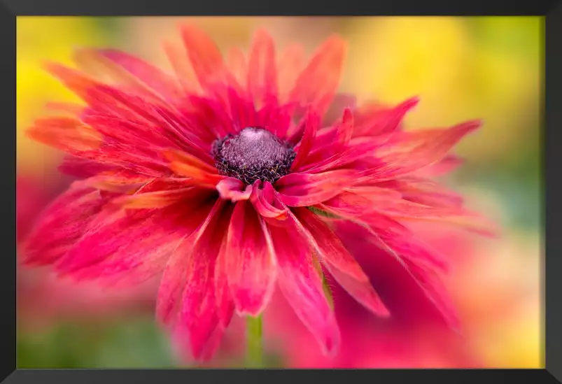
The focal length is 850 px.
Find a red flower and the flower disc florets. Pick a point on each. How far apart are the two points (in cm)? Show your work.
Red flower: at (237, 184), depth: about 18.5 cm
Flower disc florets: at (253, 155), depth: about 19.2 cm
Difference across the image: about 0.7 cm
Depth difference = 19.2 - 18.5 = 0.7 cm
Distance = sqrt(difference across the image^2 + depth difference^2) = sqrt(0.7^2 + 0.7^2) = 1.0 cm
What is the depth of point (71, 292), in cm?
21.8
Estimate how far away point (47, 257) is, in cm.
20.5
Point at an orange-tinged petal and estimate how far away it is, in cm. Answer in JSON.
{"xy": [250, 261], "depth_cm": 17.8}
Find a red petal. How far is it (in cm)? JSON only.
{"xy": [202, 288], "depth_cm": 17.8}
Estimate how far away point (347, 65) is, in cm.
22.2
